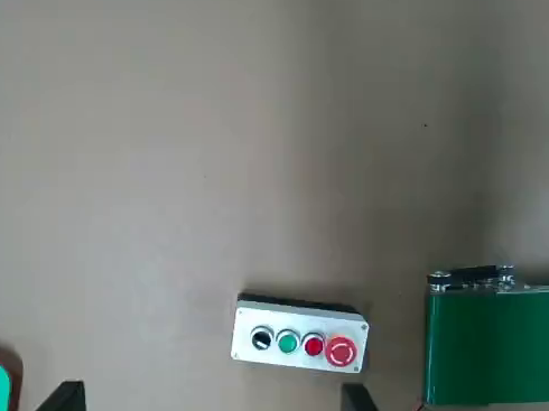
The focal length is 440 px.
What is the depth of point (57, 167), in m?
0.589
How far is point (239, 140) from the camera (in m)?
0.581
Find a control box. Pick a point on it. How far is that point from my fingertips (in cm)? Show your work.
Where the fingertips would meet: at (216, 390), depth ≈ 15.6 cm
Control box: at (278, 332), depth ≈ 55.5 cm
Forward = object depth - fingertip depth = 55.5 - 15.6 = 39.9 cm
Right of the fingertips ≈ 5.8 cm
Down from the fingertips ≈ 5.5 cm
Straight-line distance = sqrt(forward^2 + right^2 + down^2) = sqrt(39.9^2 + 5.8^2 + 5.5^2) = 40.7 cm
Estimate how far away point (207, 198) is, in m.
0.595
